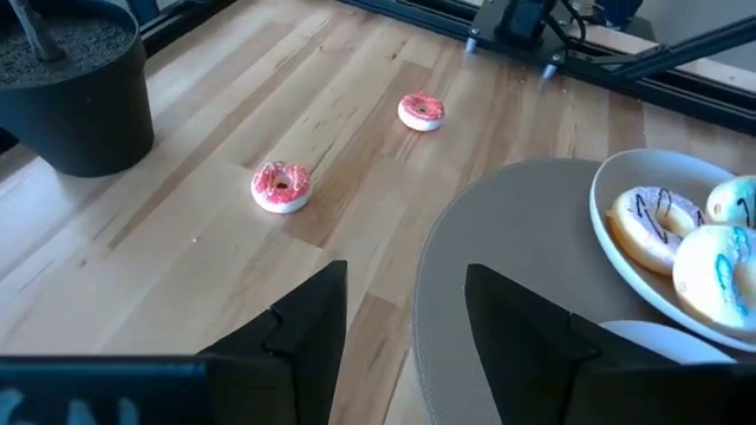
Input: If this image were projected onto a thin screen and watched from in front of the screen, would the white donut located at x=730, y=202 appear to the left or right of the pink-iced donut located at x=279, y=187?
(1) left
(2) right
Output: (2)
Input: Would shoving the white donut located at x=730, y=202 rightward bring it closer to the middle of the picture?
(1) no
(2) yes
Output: (1)
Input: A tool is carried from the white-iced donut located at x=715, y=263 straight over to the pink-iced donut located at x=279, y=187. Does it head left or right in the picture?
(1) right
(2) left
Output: (2)
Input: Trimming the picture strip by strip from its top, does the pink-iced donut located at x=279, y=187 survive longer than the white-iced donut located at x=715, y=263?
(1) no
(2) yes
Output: (1)
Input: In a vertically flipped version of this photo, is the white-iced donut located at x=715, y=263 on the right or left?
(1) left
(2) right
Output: (2)
